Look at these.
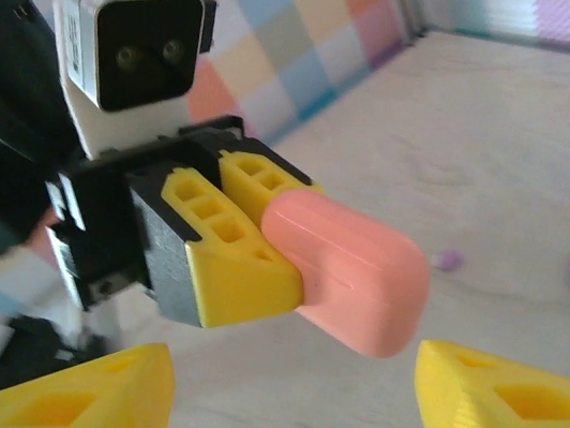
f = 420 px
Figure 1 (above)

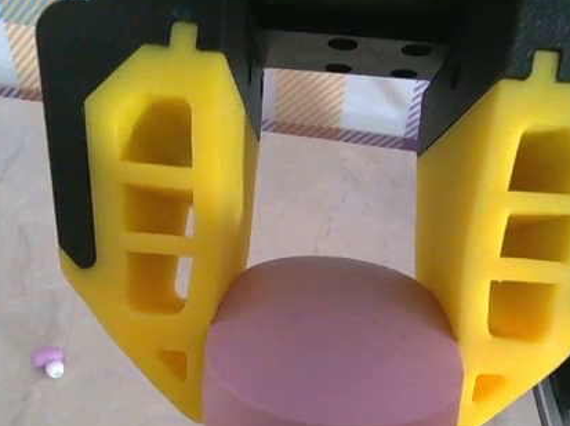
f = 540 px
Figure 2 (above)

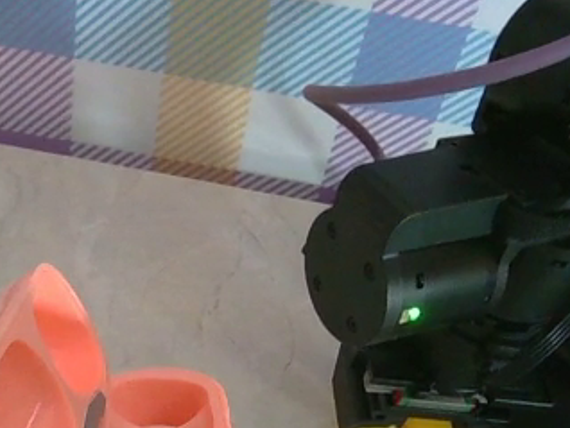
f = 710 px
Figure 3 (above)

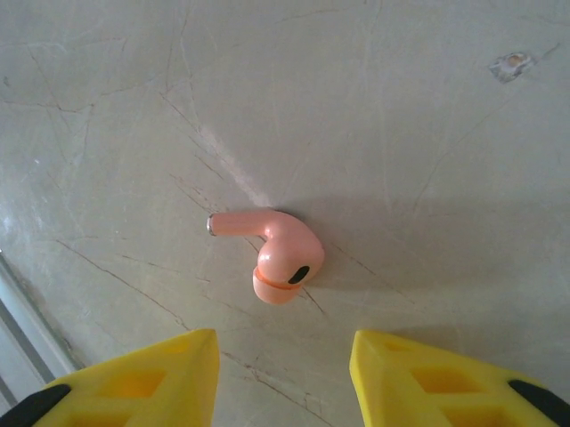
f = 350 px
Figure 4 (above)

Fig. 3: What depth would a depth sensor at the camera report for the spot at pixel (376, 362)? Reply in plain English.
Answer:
I'd estimate 36.7 centimeters.
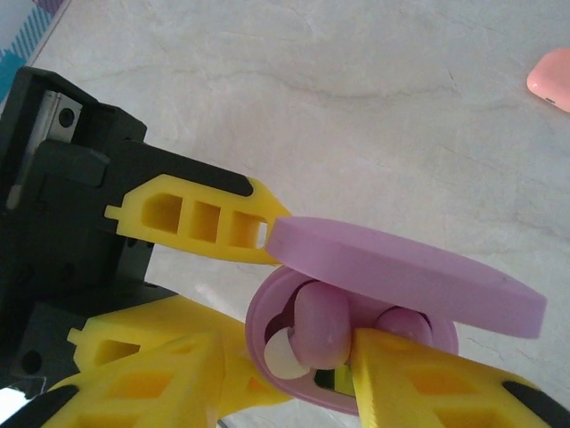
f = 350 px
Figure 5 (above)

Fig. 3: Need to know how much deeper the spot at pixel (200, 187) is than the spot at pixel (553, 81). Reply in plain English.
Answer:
Roughly 38.7 centimeters farther from the camera.
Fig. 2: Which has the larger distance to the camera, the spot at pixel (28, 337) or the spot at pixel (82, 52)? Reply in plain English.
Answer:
The spot at pixel (28, 337), I'd say.
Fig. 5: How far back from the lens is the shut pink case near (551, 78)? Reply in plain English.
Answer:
It's 31.7 centimeters away.
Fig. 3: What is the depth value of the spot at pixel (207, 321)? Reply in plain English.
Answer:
50.7 centimeters, roughly.
